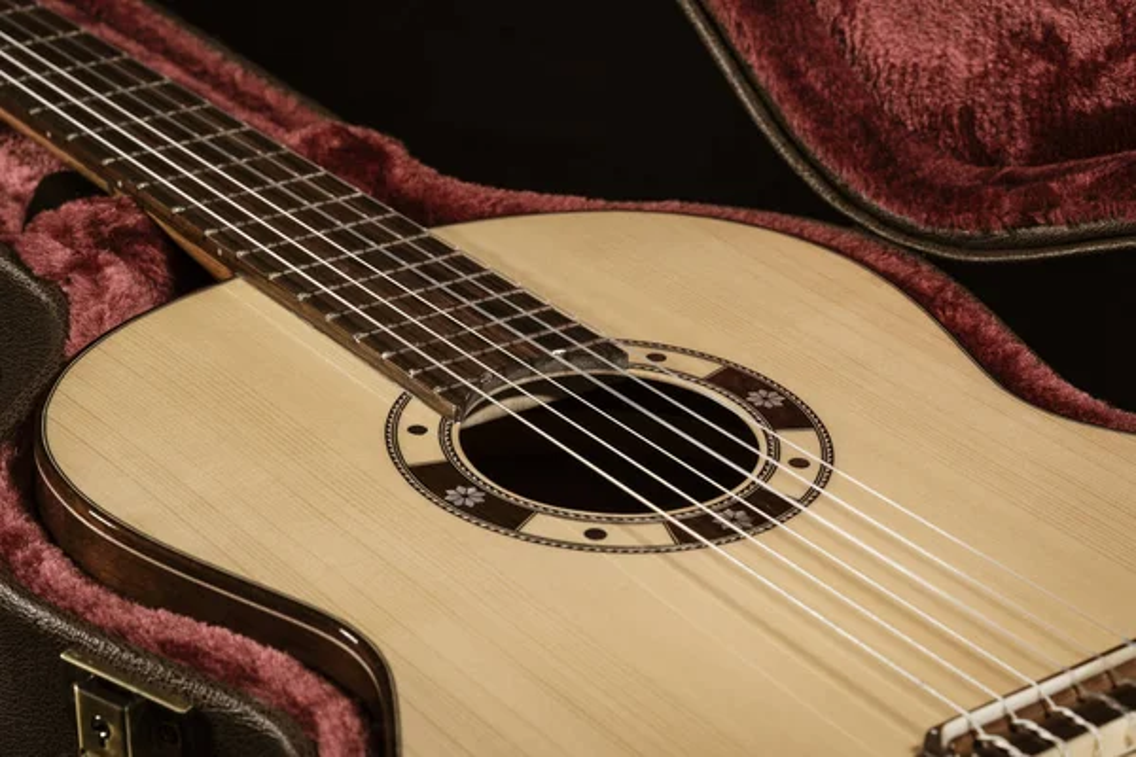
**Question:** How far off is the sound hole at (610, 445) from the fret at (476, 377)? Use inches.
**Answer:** ~1.7 in.

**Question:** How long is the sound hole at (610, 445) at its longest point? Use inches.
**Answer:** ~3.3 in.

